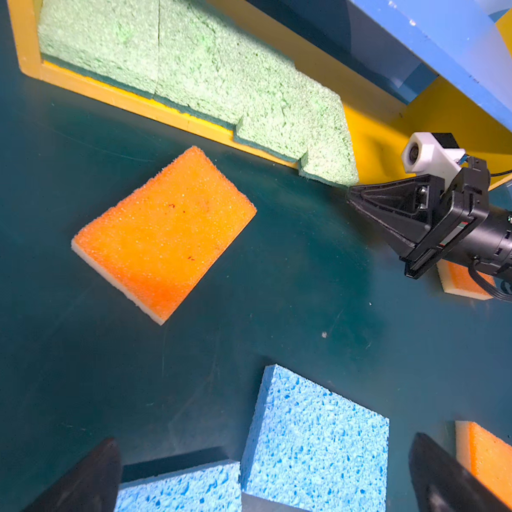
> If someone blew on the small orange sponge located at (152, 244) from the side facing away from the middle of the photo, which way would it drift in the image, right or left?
right
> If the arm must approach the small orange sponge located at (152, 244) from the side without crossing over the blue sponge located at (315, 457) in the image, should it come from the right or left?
left
